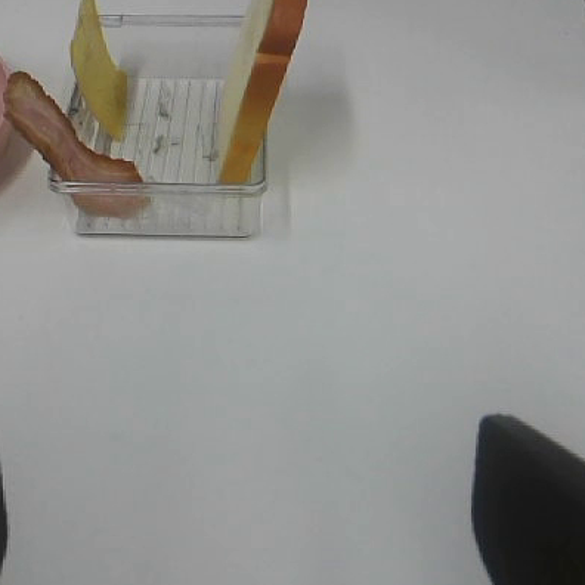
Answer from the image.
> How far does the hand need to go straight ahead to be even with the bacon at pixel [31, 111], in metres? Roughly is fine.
~0.34 m
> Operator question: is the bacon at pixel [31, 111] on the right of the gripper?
nope
